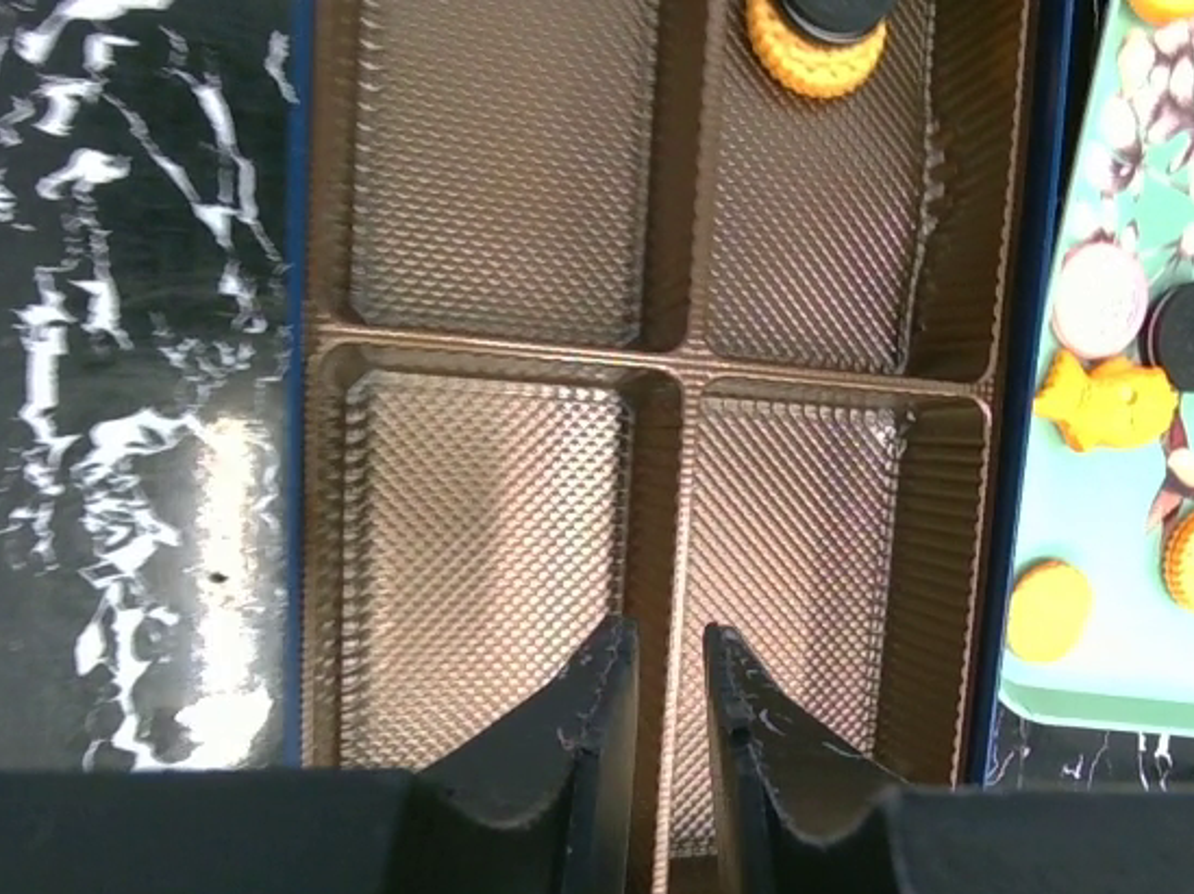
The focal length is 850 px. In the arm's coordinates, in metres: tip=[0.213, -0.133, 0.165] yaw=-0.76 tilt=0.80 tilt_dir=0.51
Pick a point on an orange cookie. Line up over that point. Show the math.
Orange cookie: pixel (816, 70)
Where the gripper would land: (555, 544)
Error right in the image ≈ 0.082 m
Error up in the image ≈ 0.155 m
Image right, in the arm's axes = (cos(yaw), sin(yaw)) = (cos(-0.76), sin(-0.76)) = (0.725, -0.689)
Image up, in the arm's axes = (-sin(yaw), cos(yaw)) = (0.689, 0.725)
Move = error right × image right + error up × image up = 0.082 × (0.725, -0.689) + 0.155 × (0.689, 0.725) = (0.166, 0.056) m
Target = tip + move = (0.213, -0.133) + (0.166, 0.056) = (0.379, -0.077) m
Distance to move = √(0.166² + 0.056²) = 0.175 m
Lined up to begin with (within 0.02 m)? 0.175 ≥ 0.02, so no
